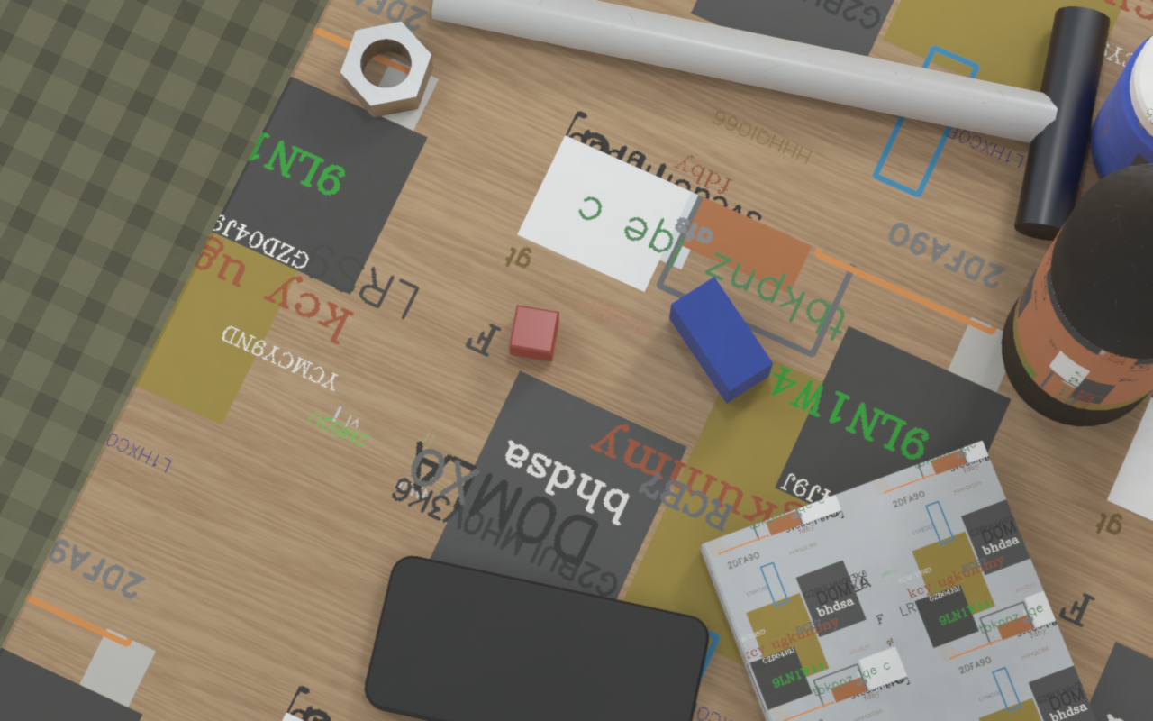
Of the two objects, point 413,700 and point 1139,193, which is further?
point 413,700

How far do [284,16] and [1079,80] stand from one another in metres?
1.065

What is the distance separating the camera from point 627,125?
1439 millimetres

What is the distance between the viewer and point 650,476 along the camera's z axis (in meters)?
1.402

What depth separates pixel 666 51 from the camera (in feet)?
4.670

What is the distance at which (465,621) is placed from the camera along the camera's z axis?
137.9 centimetres

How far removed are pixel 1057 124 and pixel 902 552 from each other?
0.715 ft

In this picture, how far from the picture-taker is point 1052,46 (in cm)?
142.8

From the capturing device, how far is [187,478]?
4.599ft

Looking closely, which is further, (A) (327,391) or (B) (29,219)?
(B) (29,219)

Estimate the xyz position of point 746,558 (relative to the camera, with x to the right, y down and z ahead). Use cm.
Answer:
(7.9, 9.2, 137.7)

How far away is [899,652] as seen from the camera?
1.368m

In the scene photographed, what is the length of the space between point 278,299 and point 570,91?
0.571ft

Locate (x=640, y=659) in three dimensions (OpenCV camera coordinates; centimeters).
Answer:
(3.0, 13.8, 137.5)

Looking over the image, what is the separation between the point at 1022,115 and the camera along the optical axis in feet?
4.640

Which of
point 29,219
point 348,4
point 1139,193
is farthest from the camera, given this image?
point 29,219

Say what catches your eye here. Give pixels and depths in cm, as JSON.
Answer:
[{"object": "phone", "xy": [527, 651], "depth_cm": 137.6}, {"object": "block", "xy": [720, 340], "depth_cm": 138.5}]

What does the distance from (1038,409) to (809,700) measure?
178mm
